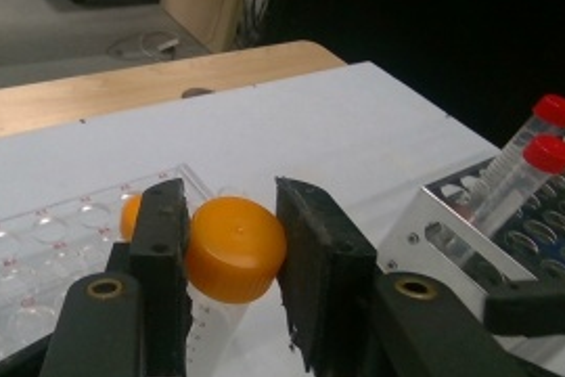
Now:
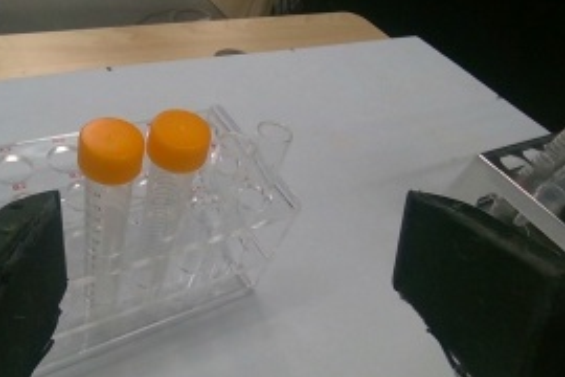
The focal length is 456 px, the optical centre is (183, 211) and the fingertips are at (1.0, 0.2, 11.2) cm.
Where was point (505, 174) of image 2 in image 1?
[443, 203]
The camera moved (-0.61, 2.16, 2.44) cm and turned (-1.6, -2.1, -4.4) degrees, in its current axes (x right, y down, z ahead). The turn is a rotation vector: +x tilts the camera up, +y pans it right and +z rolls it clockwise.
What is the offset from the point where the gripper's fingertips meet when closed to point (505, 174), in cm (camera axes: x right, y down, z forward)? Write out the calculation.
Match in image 1: (443, 203)
Lens distortion: small
Without the rotation = (443, 203) rotated by (1.6, 2.1, 4.4) degrees = (466, 211)
Shift in x = 466 − 505 = -39 px
Pixels from centre = 466 − 183 = 283 px
Depth = (focal length × move right − pixels from centre × move ahead) ÷ shift = (456 × (-0.61) − 283 × 2.44) ÷ (-39) = (-278.16 − 690.52) ÷ (-39) = -968.68 ÷ (-39) = 24.8 cm
Right of the camera ≈ 17.7 cm
Down from the camera ≈ -2.0 cm
From the fingertips = (right, down, depth) − fingertips = (17.7, -2.0, 24.8) − (1.0, 0.2, 11.2) = (16.7, -2.2, 13.6) cm
If I closed now, would that point be between the fingertips? no
